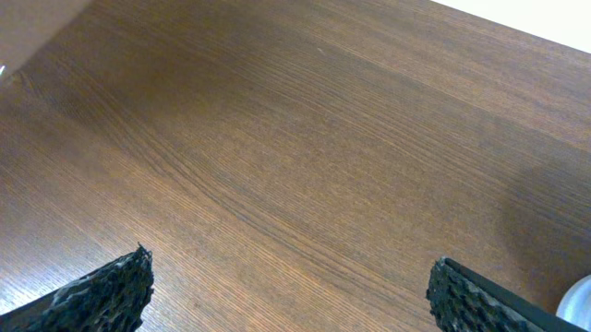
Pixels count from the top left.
(1) How far into the scene is pixel <402, 40>, counting from the camera (cm)? Tell me briefly.
Solution: 42.2 cm from the camera.
(2) Does the camera see pixel <176, 28> at a greater distance than pixel <277, 106>?
Solution: yep
(3) What's farther from the viewpoint: pixel <285, 163> or pixel <176, 15>? Tell me briefly.
Solution: Pixel <176, 15>, by depth.
(4) nearer the camera? pixel <259, 23> or pixel <385, 89>
Tell me briefly.
Solution: Closer: pixel <385, 89>
(5) Can you measure pixel <285, 163> to pixel <176, 28> (cm)? Answer in a sentence.
Solution: My estimate is 28.9 cm.
